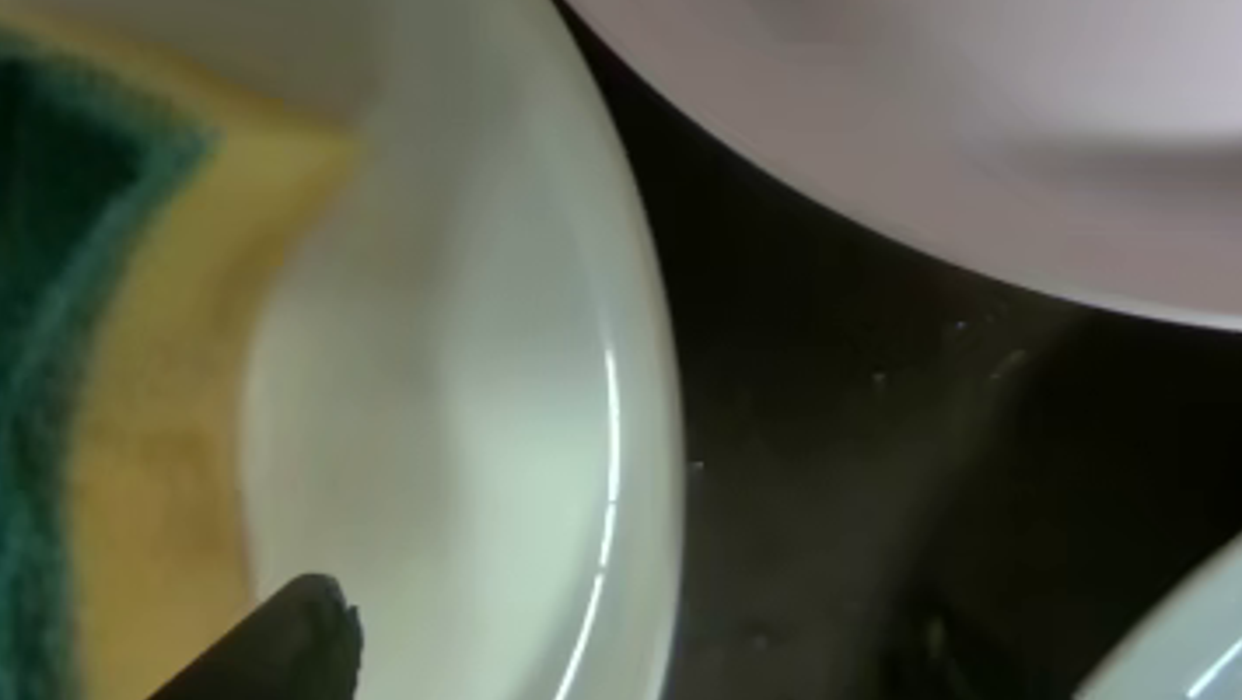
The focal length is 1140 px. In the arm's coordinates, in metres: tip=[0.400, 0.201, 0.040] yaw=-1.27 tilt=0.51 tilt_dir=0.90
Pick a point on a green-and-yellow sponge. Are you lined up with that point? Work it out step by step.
Green-and-yellow sponge: at (15, 204)
Where the gripper would land: (723, 501)
Gap right in the picture ≈ -0.072 m
Gap up in the picture ≈ 0.035 m
Picture right, in the arm's axes = (cos(yaw), sin(yaw)) = (cos(-1.27), sin(-1.27)) = (0.296, -0.955)
Picture up, in the arm's axes = (-sin(yaw), cos(yaw)) = (0.955, 0.296)
Move = gap right × picture right + gap up × picture up = -0.072 × (0.296, -0.955) + 0.035 × (0.955, 0.296) = (0.012, 0.079) m
Target = tip + move = (0.400, 0.201) + (0.012, 0.079) = (0.412, 0.280) m
Distance to move = √(0.012² + 0.079²) = 0.080 m
Lined up (within 0.02 m)? 0.080 ≥ 0.02, so no
